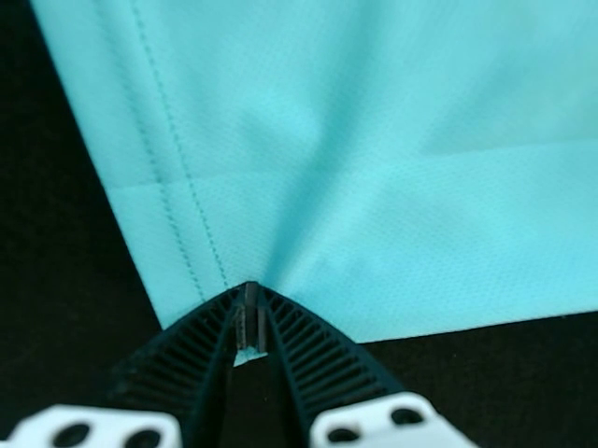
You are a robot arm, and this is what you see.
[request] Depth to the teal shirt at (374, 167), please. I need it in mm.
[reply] 120 millimetres
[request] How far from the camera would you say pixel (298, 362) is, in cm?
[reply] 9.2 centimetres
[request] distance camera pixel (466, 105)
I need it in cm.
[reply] 11.8 centimetres
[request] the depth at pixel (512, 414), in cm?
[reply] 15.5 centimetres
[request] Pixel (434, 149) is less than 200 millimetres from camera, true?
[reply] Yes
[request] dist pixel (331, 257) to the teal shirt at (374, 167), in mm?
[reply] 29 millimetres
